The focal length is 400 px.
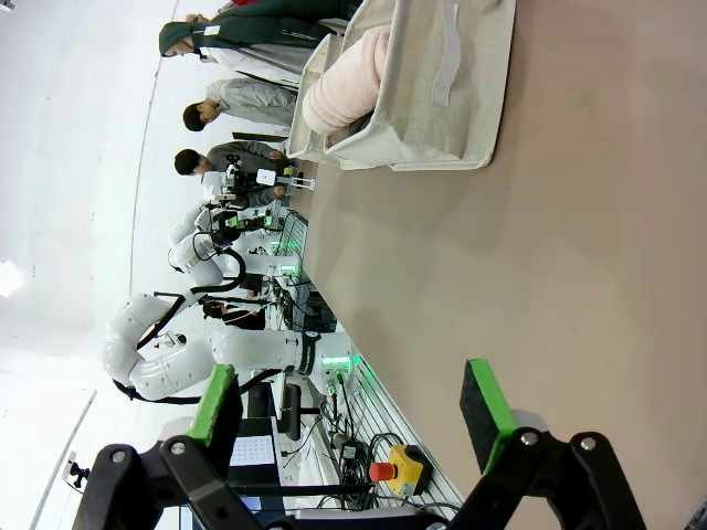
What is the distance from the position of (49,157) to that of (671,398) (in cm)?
554.0

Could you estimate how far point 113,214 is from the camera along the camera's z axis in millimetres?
4245

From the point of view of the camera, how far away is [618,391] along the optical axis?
21.6 cm

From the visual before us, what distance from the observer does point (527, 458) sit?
3.34 inches

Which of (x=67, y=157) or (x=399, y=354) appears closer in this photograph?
(x=399, y=354)

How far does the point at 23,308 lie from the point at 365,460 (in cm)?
509.5

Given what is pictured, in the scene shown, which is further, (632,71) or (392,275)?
(392,275)

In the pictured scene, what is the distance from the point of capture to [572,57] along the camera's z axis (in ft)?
0.89

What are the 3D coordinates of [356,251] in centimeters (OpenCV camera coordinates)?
(0.3, -4.1, 76.9)

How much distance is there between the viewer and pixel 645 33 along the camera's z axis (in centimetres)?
19.5

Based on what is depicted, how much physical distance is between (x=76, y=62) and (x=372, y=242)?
209.52 inches

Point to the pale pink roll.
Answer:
[344,85]

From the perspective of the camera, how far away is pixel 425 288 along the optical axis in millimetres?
489

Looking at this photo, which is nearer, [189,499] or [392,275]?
[189,499]

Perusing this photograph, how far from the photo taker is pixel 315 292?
229.5 centimetres

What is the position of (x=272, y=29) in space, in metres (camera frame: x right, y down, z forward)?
(-0.445, -1.317, 1.855)

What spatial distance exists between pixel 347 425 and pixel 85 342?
455.8 cm

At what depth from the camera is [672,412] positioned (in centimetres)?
17.2
